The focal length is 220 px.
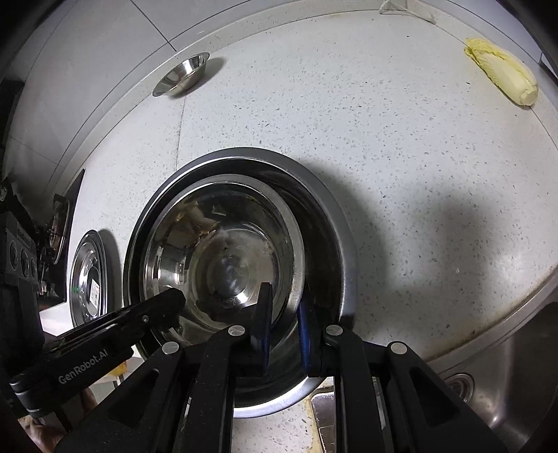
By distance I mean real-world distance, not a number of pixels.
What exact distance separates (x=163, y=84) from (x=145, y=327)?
0.440 metres

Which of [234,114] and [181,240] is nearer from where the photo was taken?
[181,240]

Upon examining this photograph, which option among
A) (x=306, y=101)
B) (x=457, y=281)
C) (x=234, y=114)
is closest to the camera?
(x=457, y=281)

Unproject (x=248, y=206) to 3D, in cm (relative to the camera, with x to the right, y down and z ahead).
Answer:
(-2.1, -2.1, 14.8)

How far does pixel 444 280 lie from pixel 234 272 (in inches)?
6.44

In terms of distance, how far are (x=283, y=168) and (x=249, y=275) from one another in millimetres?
85

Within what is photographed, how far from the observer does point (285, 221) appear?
12.1 cm

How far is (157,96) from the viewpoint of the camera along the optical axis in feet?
0.916

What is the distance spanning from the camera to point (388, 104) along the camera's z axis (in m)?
0.166

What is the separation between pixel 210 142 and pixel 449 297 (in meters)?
0.281

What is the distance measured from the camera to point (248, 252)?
165 millimetres

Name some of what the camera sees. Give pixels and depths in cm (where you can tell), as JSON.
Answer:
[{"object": "sink", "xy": [505, 383]}, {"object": "shiny steel bowl", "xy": [227, 264], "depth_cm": 16.7}, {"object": "small steel bowl", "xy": [181, 75], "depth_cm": 30.6}, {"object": "yellow cabbage", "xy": [502, 76]}, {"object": "larger steel bowl", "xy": [334, 244], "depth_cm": 11.0}]

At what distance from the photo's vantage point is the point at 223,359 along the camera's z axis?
6.2 centimetres

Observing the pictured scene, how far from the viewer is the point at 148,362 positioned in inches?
2.17

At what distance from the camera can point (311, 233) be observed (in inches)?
5.12

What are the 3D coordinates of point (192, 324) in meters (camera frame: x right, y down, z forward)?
(-0.067, 0.069, 0.146)

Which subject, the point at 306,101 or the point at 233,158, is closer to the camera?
the point at 233,158

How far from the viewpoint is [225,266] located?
16.7 centimetres
